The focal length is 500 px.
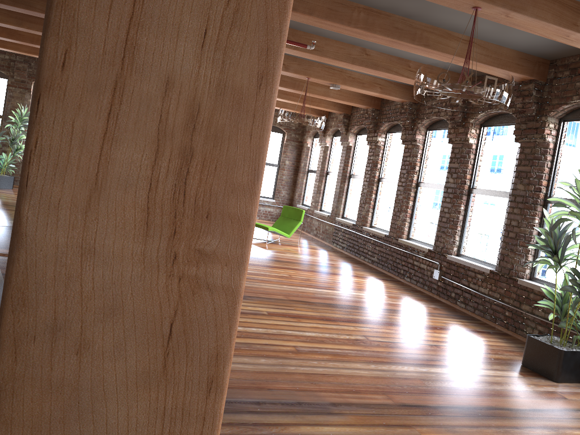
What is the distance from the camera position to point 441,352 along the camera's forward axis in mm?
4911

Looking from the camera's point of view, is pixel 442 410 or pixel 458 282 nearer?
pixel 442 410

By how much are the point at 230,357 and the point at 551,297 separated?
5.29 metres

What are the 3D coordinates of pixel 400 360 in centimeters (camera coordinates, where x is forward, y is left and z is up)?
(447, -99, -148)

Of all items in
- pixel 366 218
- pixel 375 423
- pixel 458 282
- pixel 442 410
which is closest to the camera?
pixel 375 423

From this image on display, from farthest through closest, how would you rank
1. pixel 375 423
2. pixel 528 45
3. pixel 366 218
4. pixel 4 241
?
pixel 366 218, pixel 528 45, pixel 375 423, pixel 4 241

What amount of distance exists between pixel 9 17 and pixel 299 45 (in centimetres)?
534

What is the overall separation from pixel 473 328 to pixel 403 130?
416cm

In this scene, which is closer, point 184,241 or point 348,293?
point 184,241

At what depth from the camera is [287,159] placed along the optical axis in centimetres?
1490

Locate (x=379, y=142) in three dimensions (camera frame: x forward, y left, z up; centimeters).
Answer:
(1027, -184, 106)

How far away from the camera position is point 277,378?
142 inches

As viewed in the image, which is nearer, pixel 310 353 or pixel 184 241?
pixel 184 241

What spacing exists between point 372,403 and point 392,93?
6.34 metres

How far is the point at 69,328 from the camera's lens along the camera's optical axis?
617mm

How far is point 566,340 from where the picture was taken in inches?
190

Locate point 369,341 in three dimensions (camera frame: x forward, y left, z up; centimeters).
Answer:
(486, -76, -143)

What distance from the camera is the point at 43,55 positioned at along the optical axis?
583mm

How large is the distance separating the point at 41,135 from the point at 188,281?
0.83ft

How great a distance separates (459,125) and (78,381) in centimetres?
765

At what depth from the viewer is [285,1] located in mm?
662

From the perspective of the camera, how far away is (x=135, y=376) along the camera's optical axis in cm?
64

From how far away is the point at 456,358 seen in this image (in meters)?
4.80
